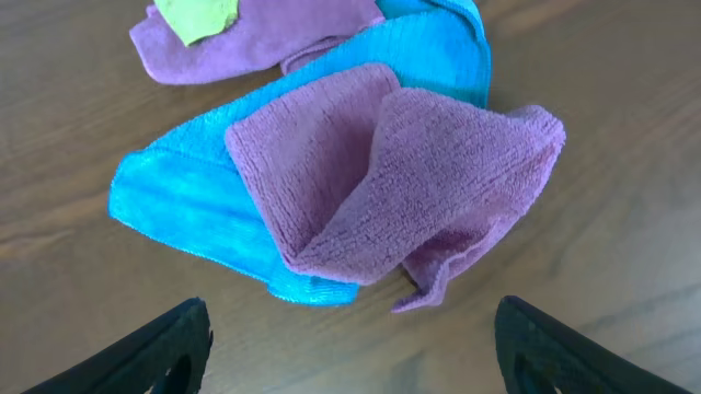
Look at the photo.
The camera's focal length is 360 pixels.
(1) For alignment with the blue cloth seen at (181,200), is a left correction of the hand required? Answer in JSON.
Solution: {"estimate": true}
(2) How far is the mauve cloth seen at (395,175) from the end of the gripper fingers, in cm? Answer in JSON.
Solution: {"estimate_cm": 9.4}
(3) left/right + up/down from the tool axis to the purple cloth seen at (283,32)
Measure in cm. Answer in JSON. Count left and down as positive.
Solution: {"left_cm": 4.9, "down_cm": -7.2}
